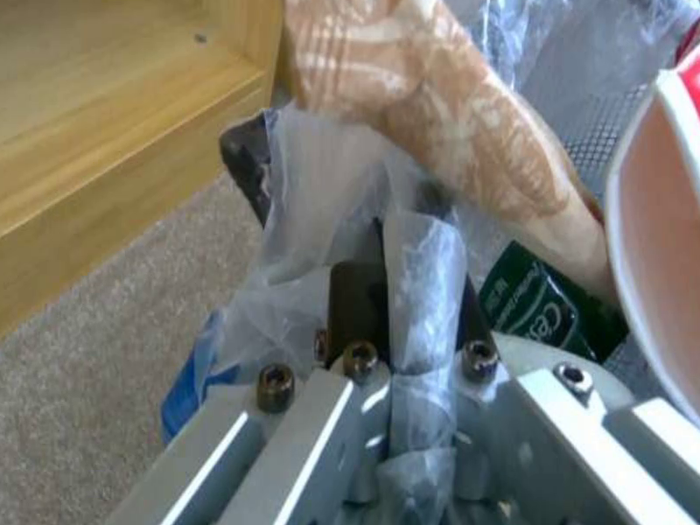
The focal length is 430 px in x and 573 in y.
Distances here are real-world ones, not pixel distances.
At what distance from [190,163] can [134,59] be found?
0.091m

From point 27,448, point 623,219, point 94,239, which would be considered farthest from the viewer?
point 94,239

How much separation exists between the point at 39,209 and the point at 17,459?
14.5 cm

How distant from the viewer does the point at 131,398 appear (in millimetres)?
369

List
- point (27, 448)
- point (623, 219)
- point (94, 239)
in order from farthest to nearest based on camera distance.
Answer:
point (94, 239) > point (27, 448) > point (623, 219)

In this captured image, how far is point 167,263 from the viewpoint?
0.435 m

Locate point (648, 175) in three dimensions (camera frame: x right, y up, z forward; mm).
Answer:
(75, 16, 106)

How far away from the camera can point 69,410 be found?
1.148ft

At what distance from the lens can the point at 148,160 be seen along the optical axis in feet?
1.282

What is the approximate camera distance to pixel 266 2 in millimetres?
443

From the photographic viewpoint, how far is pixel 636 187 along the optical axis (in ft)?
0.348

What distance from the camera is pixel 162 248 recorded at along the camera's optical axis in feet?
1.444

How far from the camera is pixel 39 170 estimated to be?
1.096 feet

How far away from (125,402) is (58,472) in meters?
0.060

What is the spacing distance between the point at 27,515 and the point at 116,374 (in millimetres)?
96

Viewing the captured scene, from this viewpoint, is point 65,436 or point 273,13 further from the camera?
point 273,13

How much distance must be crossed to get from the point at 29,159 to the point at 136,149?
0.254 ft

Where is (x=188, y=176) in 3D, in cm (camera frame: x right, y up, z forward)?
(-17.2, 6.9, 45.5)

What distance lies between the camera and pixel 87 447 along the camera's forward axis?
34.3 cm

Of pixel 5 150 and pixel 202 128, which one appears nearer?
pixel 5 150

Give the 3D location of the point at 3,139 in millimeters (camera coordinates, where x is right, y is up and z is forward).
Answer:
(-275, 73, 335)

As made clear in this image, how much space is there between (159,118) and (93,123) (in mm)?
55
